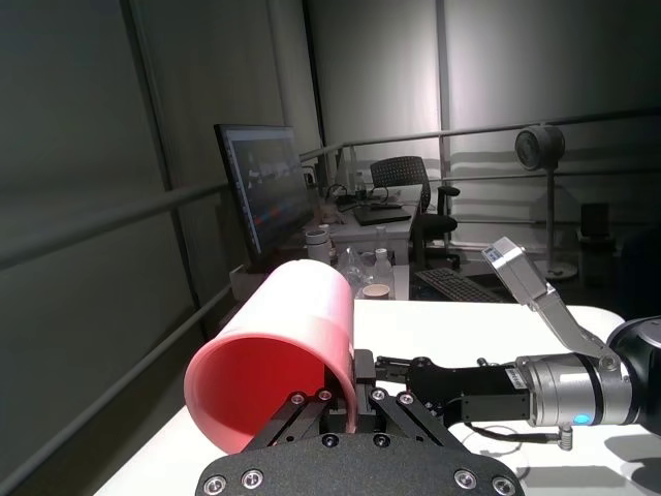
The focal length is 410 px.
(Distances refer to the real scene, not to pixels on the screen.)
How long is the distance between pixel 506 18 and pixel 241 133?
244.7cm

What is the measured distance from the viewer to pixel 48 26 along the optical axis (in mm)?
966

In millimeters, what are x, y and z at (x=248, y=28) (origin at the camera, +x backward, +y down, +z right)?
(-2144, -1168, -419)

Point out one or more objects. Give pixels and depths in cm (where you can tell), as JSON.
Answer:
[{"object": "cup", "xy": [280, 352]}, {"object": "monitor", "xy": [263, 186], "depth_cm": 121.3}]

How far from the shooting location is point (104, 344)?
3.498ft

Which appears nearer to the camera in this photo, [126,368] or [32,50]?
[32,50]

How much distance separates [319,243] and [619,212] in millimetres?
2653

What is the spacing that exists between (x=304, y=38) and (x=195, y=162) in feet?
6.387

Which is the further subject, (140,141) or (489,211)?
(489,211)

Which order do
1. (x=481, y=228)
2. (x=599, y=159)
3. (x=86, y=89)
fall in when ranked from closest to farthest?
(x=86, y=89) < (x=599, y=159) < (x=481, y=228)

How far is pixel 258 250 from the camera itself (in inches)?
42.73

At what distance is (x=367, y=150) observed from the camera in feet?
10.759

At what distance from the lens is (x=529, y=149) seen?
8.223 feet

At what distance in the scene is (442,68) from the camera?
9.527ft

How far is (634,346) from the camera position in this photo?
0.323m

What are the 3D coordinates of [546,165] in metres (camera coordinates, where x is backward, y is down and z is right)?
(-2.460, -0.499, 1.347)

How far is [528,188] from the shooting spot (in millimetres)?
2999

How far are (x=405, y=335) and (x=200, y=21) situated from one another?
5.275 ft
